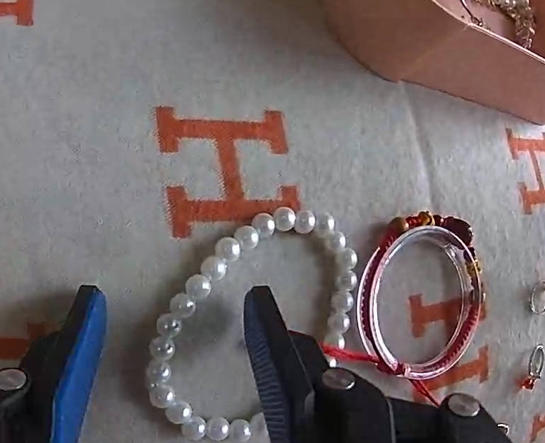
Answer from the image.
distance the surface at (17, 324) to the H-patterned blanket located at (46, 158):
5.5 centimetres
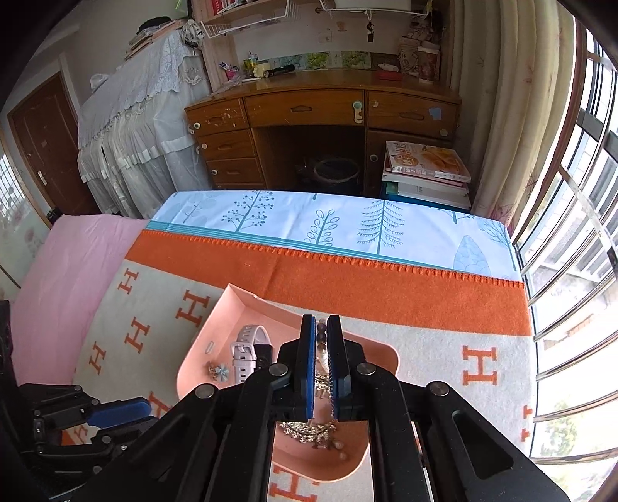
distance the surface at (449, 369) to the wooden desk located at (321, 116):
88.7 centimetres
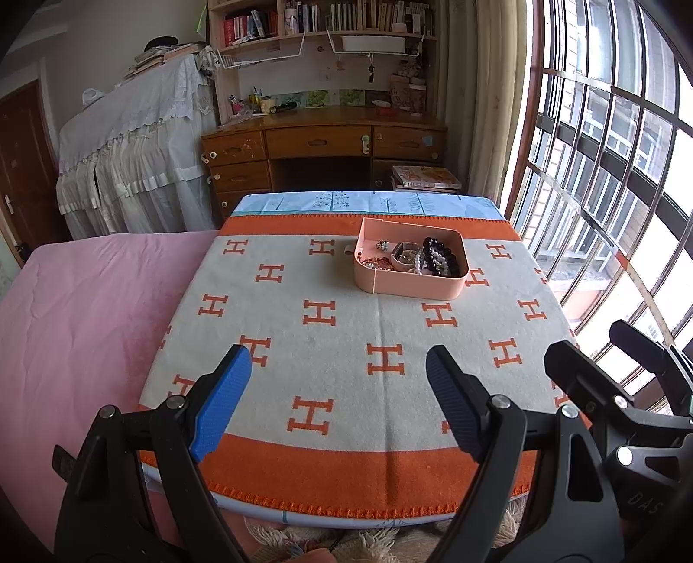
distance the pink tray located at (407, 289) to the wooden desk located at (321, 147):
98.7 centimetres
